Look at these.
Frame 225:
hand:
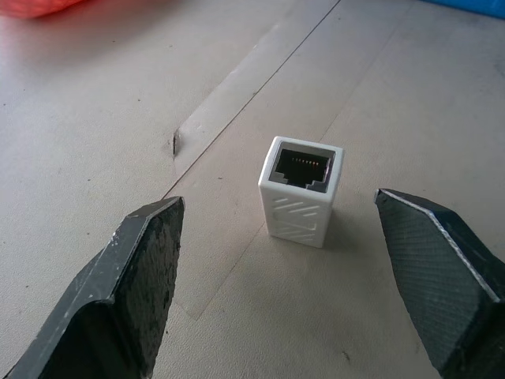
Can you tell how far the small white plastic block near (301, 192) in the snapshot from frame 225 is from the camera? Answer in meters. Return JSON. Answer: {"result_m": 0.092}
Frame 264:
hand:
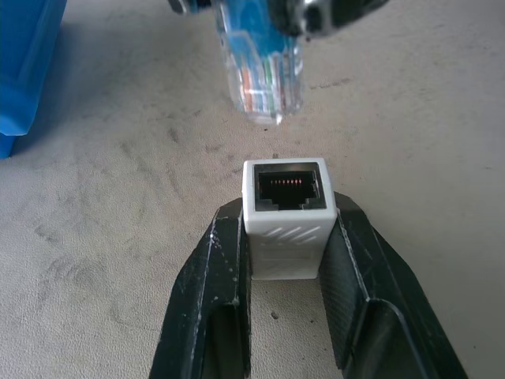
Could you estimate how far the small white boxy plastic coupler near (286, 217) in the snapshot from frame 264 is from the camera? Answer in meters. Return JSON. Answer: {"result_m": 0.073}
